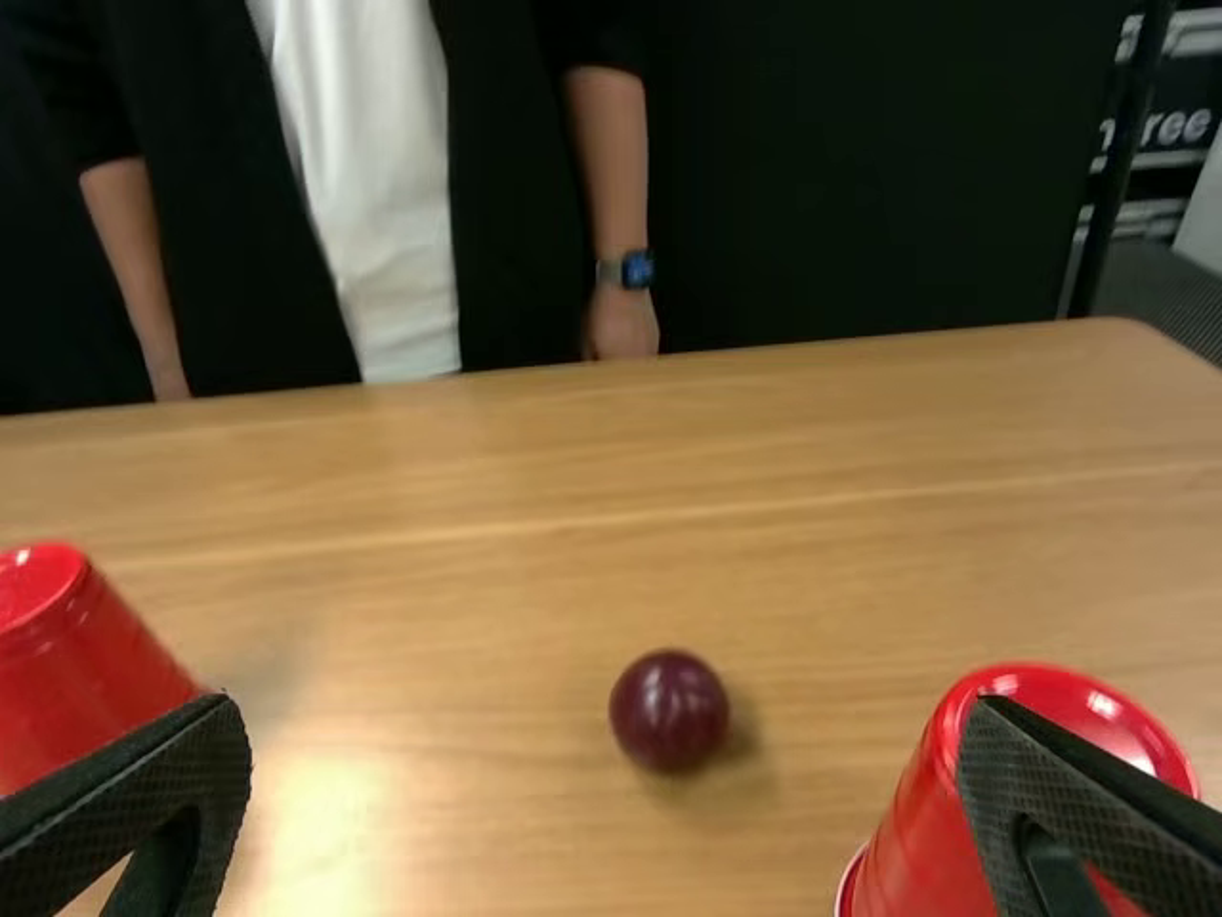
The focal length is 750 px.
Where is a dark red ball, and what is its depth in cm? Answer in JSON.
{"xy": [669, 702], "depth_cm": 31.1}
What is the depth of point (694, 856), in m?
0.294
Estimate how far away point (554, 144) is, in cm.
65.2
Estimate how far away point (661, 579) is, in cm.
43.1
